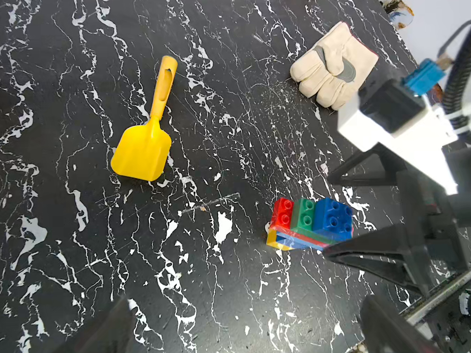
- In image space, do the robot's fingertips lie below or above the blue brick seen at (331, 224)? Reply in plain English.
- In the photo, the robot's fingertips are below the blue brick seen at (331, 224).
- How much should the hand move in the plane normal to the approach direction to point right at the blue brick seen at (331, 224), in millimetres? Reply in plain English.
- It's 81 mm right and 55 mm down.
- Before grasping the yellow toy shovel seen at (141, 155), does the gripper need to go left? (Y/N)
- Y
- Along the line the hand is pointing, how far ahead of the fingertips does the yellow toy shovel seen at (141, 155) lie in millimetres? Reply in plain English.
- Roughly 242 mm ahead of the tips.
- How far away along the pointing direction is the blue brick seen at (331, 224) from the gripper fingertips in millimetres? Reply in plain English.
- Roughly 121 mm.
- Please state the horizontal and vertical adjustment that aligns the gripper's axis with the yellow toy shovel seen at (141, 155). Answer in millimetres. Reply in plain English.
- Shift 148 mm left and 37 mm down.
